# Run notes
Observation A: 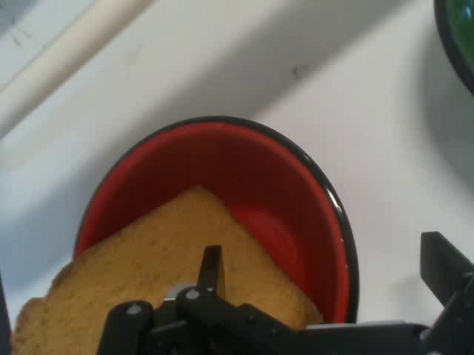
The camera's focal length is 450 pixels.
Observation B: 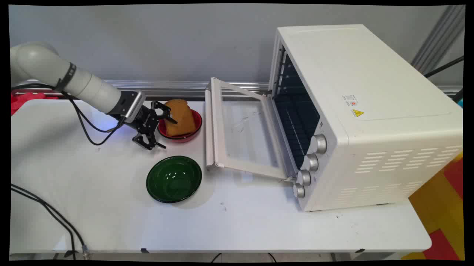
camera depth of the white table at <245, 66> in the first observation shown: 29 cm.
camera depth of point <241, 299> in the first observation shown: 22 cm.
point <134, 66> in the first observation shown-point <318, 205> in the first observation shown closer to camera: Point <318, 205> in the first observation shown.
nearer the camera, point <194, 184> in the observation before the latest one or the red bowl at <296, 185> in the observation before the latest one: The red bowl at <296, 185> in the observation before the latest one.
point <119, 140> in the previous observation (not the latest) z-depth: 33 cm.
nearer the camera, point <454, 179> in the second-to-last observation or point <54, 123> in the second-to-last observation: Point <454, 179> in the second-to-last observation.
